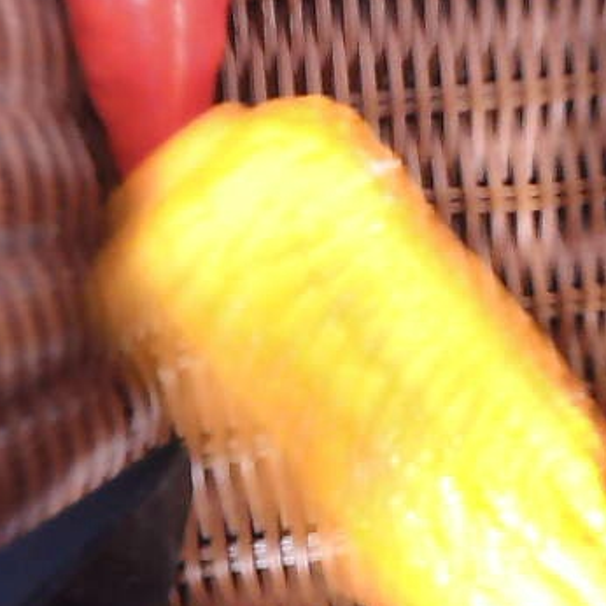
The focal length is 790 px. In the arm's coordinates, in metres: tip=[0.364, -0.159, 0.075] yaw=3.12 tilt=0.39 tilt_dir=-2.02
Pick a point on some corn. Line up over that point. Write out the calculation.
Corn: at (377, 407)
Spot straight below the gripper: (412, 458)
Error right in the image ≈ -0.006 m
Error up in the image ≈ 0.008 m
Image right, in the arm's axes = (cos(yaw), sin(yaw)) = (cos(3.12), sin(3.12)) = (-1.000, 0.022)
Image up, in the arm's axes = (-sin(yaw), cos(yaw)) = (-0.022, -1.000)
Move = error right · image right + error up · image up = -0.006 · (-1.000, 0.022) + 0.008 · (-0.022, -1.000) = (0.006, -0.008) m
Target = tip + move = (0.364, -0.159) + (0.006, -0.008) = (0.370, -0.167) m
Length of the move = √(0.006² + (-0.008)²) = 0.010 m
Lined up already (within 0.02 m)? 0.010 < 0.02, so yes
